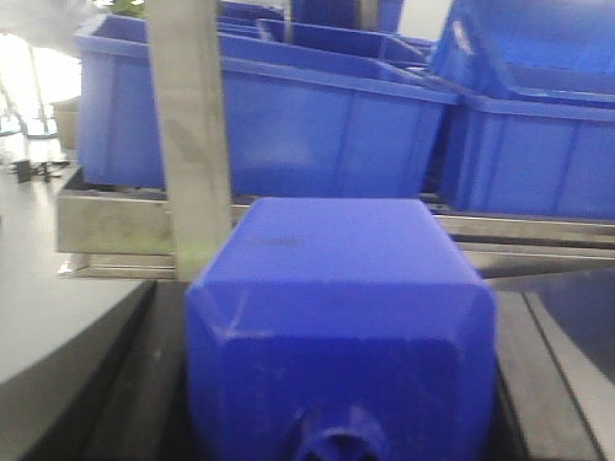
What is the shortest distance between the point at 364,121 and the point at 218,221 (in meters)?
0.241

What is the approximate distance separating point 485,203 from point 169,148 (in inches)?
15.95

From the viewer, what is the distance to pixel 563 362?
0.092 m

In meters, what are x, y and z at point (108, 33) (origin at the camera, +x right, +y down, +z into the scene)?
(-0.251, -0.250, 0.769)

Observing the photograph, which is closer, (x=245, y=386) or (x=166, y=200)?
(x=245, y=386)

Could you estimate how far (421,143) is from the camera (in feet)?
2.592

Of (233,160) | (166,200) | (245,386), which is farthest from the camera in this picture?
(233,160)

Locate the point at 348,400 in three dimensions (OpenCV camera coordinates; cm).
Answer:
(0.5, 2.2, 8.1)

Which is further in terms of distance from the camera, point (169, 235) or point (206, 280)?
point (169, 235)

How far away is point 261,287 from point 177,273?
1.923ft

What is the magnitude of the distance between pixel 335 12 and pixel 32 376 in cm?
139.2

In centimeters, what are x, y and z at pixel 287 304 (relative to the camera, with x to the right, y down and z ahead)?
(-0.3, 1.0, 8.2)

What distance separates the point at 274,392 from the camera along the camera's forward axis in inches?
3.17

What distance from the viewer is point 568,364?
0.300 feet

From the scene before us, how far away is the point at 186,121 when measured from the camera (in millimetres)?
594

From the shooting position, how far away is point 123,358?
0.300ft

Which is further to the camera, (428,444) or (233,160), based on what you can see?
(233,160)

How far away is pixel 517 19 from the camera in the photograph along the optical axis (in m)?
0.974

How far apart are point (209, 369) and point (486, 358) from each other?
0.122 ft

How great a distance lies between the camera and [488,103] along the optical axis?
28.23 inches

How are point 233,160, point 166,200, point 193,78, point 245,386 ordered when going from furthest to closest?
point 233,160, point 166,200, point 193,78, point 245,386

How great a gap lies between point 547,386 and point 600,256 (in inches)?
29.90

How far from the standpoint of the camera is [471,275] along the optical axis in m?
0.085
